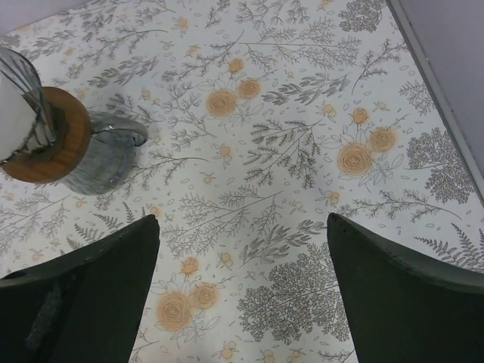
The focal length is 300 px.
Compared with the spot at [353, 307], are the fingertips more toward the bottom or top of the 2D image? The fingertips are closer to the top edge than the spot at [353, 307].
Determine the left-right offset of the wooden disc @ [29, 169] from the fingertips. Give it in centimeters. Roughly 20.9 cm left.
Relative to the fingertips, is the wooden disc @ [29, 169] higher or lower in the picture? The wooden disc @ [29, 169] is higher in the picture.
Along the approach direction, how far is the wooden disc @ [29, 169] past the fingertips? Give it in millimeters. About 115 mm along the axis.
